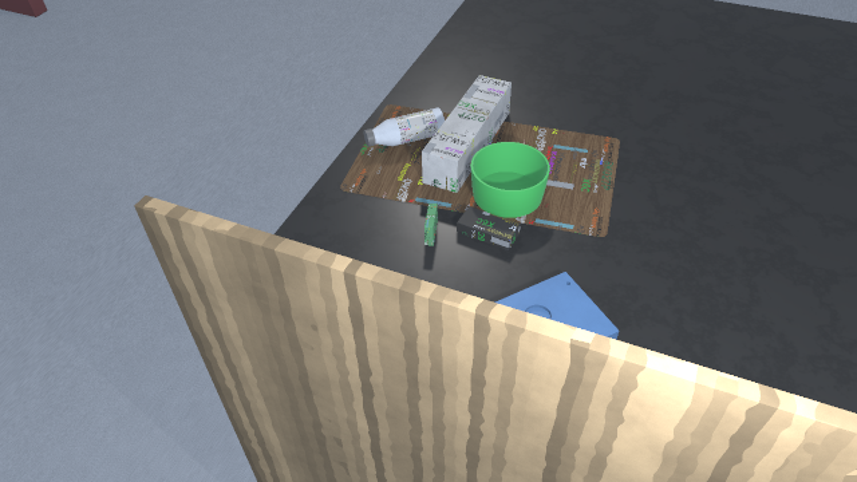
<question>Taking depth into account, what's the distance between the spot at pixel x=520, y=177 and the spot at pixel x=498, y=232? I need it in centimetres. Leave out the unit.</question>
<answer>16.0</answer>
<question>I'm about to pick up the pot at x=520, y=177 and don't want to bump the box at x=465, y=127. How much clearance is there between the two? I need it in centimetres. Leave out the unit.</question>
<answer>1.5</answer>
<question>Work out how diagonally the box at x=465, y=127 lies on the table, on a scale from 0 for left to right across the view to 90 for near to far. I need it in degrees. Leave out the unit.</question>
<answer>65</answer>
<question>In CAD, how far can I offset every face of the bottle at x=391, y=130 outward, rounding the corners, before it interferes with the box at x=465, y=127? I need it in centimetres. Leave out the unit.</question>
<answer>1.5</answer>
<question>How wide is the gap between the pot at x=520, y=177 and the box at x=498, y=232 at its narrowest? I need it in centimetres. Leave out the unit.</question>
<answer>1.7</answer>
